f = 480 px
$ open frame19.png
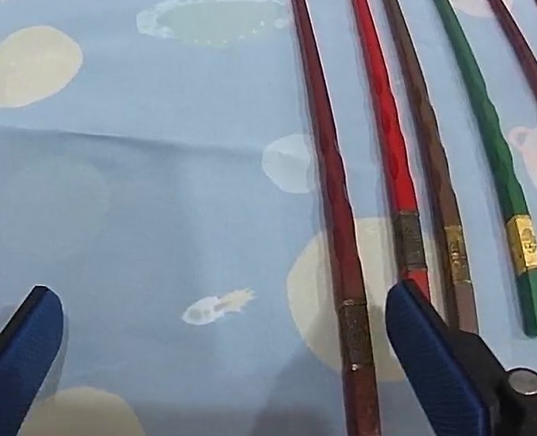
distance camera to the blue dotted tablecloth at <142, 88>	17.0 centimetres
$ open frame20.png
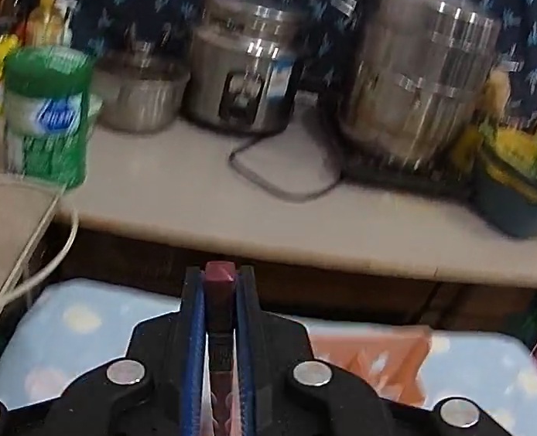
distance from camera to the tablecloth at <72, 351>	47.6 centimetres
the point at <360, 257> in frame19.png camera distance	14.2 centimetres
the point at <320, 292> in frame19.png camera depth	13.7 centimetres
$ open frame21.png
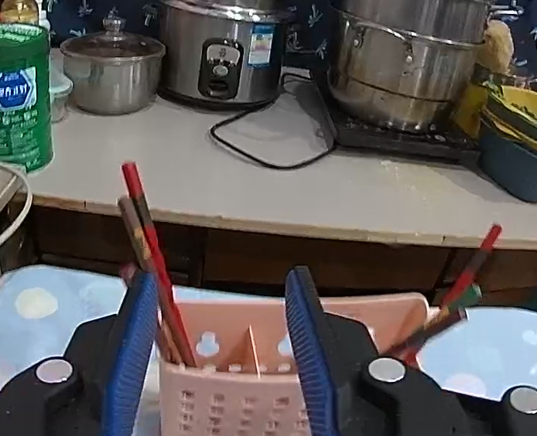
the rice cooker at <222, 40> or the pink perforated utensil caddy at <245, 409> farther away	the rice cooker
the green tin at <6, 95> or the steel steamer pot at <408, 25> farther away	the steel steamer pot
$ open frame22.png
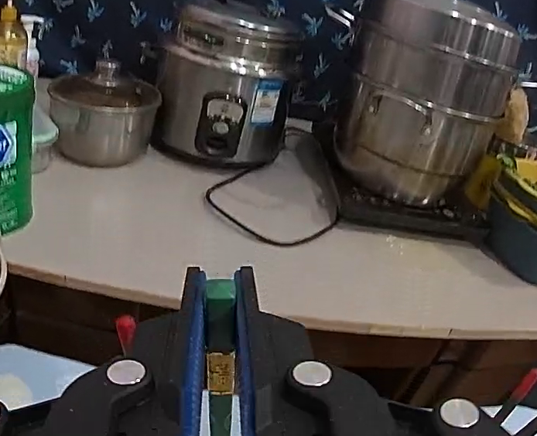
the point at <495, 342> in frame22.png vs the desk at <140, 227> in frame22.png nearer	the desk at <140, 227> in frame22.png
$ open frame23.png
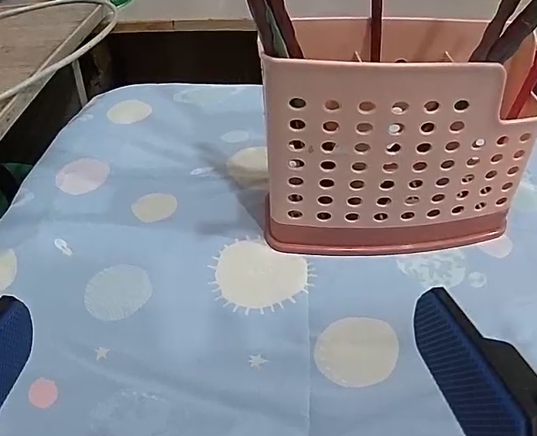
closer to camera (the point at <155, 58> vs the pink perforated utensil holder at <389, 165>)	the pink perforated utensil holder at <389, 165>
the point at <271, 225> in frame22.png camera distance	69.6 centimetres
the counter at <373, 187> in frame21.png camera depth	70.8 centimetres
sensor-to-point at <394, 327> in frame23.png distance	28.6 centimetres
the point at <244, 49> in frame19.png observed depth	18.2 centimetres
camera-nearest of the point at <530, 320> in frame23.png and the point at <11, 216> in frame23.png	the point at <530, 320> in frame23.png
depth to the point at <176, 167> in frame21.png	66.8 centimetres
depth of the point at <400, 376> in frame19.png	12.5 centimetres
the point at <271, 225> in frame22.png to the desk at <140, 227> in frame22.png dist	19.2 centimetres
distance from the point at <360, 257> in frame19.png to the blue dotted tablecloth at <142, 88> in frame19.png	10.1 centimetres
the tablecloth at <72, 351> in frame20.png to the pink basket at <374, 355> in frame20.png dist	31.3 centimetres
